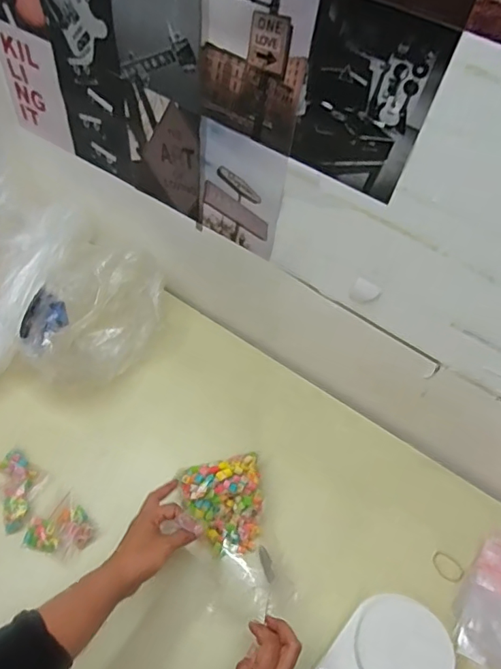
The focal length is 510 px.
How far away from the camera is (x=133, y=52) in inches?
24.40

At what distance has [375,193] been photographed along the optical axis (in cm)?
55.7

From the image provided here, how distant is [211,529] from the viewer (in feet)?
2.163

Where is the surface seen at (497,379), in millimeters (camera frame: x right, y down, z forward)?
(284, 58, 630)

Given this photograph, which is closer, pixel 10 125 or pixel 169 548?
pixel 169 548

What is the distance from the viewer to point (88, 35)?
64.2 cm

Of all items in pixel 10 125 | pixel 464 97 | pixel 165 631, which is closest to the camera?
pixel 464 97

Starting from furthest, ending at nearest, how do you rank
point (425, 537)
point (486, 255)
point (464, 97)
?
point (425, 537), point (486, 255), point (464, 97)

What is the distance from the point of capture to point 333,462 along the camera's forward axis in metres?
0.789

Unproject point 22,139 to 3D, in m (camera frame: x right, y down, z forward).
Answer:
(-0.369, -0.308, 0.832)

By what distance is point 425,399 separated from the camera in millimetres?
724

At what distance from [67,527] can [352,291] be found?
1.604ft

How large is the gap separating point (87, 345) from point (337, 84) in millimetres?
474

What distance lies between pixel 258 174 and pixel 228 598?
0.525 metres

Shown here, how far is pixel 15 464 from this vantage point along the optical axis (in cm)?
69.0

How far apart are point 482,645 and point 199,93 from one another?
741 mm

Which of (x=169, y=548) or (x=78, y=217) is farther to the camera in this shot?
(x=78, y=217)

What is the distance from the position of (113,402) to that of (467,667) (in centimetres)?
59.4

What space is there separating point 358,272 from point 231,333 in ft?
0.949

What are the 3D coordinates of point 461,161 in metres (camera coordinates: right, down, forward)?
(0.179, -0.145, 0.493)

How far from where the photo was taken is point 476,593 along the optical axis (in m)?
0.665

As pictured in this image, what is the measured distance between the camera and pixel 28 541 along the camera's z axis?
0.642 metres

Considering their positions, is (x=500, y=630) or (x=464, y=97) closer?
(x=464, y=97)
